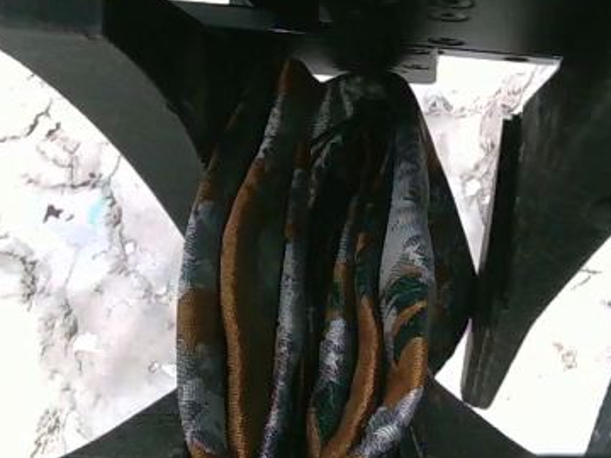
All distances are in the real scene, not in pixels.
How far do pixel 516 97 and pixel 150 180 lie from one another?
207 millimetres

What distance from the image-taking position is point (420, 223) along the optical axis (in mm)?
109

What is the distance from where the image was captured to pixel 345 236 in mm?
119

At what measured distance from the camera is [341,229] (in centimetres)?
12.2

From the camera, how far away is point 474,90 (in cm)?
28.5

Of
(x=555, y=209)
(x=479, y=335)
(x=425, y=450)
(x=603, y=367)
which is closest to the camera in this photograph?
(x=425, y=450)

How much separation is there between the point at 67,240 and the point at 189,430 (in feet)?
0.531

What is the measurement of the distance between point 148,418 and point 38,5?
5.6 centimetres

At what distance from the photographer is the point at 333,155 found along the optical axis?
124mm

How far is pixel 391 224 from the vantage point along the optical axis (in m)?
0.112

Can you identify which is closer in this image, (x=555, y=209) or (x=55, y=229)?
(x=555, y=209)

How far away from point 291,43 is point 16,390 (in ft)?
0.482

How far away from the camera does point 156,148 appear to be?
116mm

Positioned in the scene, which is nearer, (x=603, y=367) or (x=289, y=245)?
(x=289, y=245)

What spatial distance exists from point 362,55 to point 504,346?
7.0 centimetres

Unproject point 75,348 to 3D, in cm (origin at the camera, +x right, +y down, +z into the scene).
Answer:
(-7.4, 3.9, 22.0)

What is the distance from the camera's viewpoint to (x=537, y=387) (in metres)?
0.245

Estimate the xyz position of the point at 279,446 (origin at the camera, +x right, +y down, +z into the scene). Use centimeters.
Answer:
(-0.3, 2.9, 8.8)

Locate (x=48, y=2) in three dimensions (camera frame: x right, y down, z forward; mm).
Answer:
(-31, -27, 84)

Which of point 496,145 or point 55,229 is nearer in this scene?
point 55,229

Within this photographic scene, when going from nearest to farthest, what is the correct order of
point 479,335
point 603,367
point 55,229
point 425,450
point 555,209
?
1. point 425,450
2. point 555,209
3. point 479,335
4. point 55,229
5. point 603,367

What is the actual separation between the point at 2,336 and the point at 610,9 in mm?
202

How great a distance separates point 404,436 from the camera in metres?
0.085
